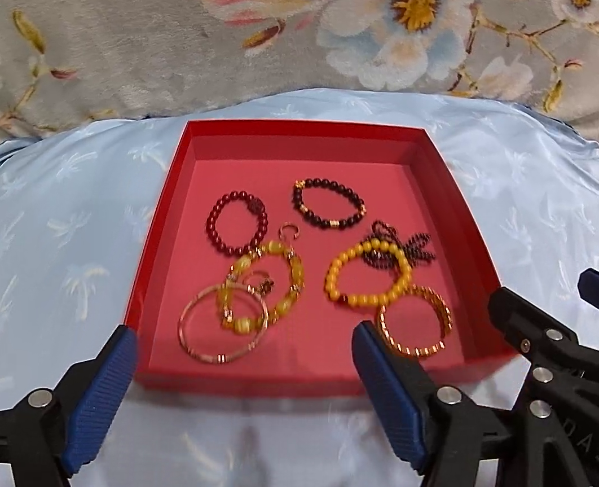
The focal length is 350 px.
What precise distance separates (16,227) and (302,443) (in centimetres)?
32.6

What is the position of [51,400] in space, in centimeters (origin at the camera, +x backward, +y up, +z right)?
(-6.0, -3.8, -5.7)

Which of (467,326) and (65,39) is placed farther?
(65,39)

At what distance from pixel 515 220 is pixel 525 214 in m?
0.025

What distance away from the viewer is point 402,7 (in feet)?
1.137

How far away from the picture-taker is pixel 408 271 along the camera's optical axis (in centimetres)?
25.8

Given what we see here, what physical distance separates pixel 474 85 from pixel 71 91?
0.599m

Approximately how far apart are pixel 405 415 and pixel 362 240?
224 mm

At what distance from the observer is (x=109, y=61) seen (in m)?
0.337

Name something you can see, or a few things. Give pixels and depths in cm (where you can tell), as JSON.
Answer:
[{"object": "yellow bead bracelet", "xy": [369, 276]}, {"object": "small gold ring", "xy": [290, 233]}, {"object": "red tray", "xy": [242, 383], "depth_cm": 17.0}, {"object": "dark chain", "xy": [409, 248]}, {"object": "yellow stone bracelet", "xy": [265, 284]}, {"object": "dark red bead bracelet", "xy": [237, 223]}]

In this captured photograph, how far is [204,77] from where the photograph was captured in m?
0.398

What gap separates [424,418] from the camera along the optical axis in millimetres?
68

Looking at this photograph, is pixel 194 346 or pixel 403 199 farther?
pixel 403 199

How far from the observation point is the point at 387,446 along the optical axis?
0.605 ft

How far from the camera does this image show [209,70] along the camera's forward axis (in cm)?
39.2

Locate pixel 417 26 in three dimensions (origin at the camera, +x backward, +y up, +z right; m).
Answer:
(-0.374, 0.277, 0.167)

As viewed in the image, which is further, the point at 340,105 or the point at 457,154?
the point at 340,105

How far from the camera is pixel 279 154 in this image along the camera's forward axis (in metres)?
0.346
